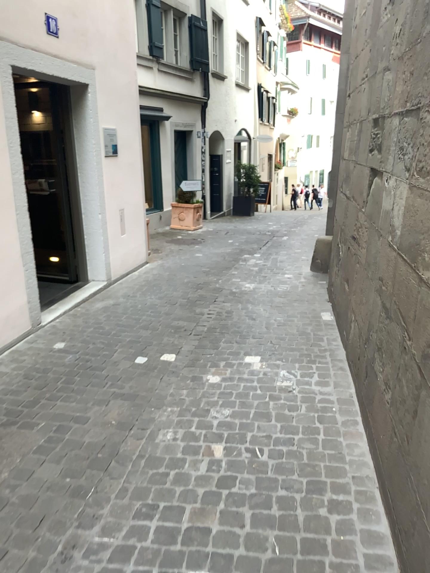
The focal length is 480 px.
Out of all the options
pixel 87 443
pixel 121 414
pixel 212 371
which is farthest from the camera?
pixel 212 371

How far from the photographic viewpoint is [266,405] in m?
2.85

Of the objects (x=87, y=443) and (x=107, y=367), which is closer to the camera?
(x=87, y=443)

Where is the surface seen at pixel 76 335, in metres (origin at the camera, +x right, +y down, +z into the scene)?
(-1.13, 0.46, 3.94)

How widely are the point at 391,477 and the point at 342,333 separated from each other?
6.78ft

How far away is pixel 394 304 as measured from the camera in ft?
7.02

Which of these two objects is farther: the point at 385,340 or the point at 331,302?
the point at 331,302

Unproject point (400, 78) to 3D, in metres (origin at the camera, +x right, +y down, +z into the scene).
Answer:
(0.89, -0.97, 2.29)

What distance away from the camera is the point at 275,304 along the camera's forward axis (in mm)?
4805

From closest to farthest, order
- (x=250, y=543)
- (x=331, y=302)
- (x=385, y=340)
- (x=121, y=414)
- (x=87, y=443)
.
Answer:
(x=250, y=543) < (x=385, y=340) < (x=87, y=443) < (x=121, y=414) < (x=331, y=302)

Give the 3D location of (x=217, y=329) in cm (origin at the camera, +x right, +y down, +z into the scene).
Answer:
(3, 43, 418)

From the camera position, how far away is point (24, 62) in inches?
145

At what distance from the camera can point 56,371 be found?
3295 millimetres

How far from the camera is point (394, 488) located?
69.2 inches

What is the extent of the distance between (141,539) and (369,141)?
2748 millimetres

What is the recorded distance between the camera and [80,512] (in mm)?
2049

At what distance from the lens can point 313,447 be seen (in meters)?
2.42

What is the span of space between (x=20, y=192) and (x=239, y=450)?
256cm

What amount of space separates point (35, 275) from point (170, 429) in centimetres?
285

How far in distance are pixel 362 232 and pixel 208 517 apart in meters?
2.04

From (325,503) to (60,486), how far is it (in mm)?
1191

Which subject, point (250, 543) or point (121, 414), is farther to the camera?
point (121, 414)

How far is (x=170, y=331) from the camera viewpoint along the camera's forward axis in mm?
4129
